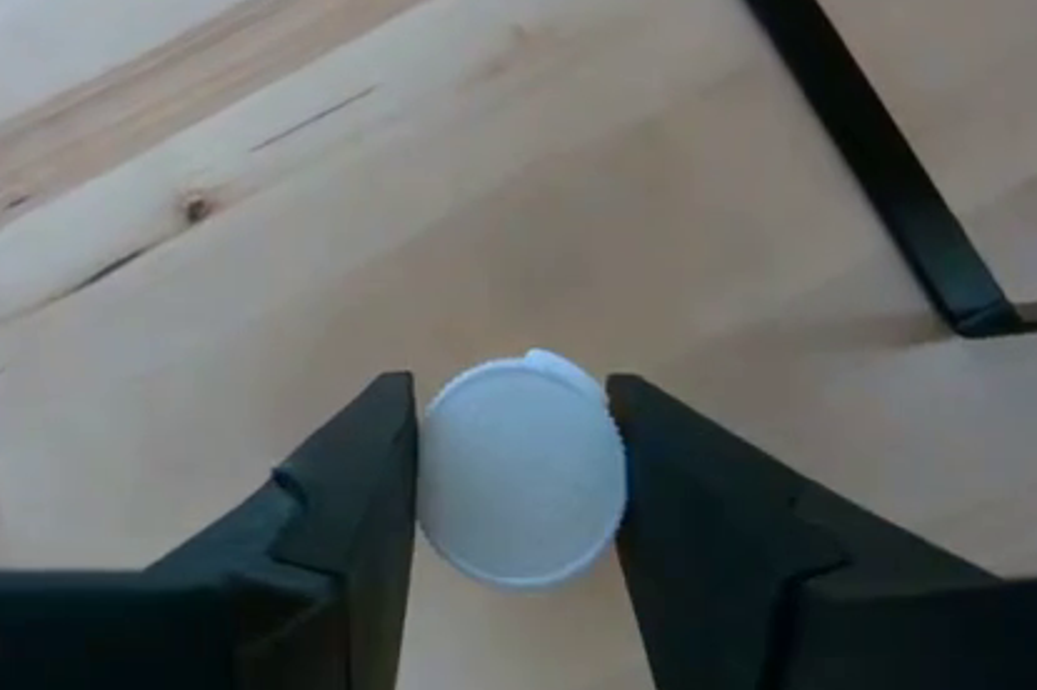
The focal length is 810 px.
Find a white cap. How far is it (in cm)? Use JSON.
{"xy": [525, 466], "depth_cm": 9.5}
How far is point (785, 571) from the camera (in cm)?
6.0
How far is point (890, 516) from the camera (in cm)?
14.5
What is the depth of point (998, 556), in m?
0.14
